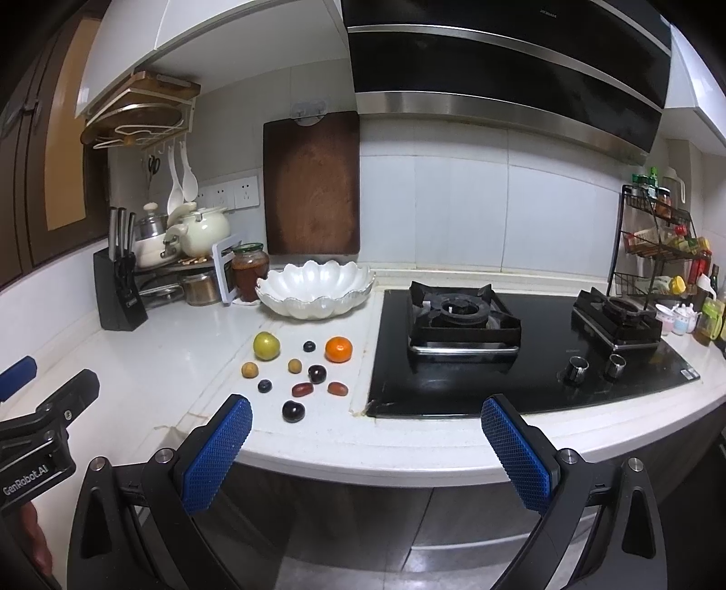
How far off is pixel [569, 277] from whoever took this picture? 702 mm
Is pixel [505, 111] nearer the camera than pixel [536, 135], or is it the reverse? Pixel [505, 111]
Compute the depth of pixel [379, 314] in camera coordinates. 609 mm
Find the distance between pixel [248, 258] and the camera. 647 mm
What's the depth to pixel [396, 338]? 513 mm
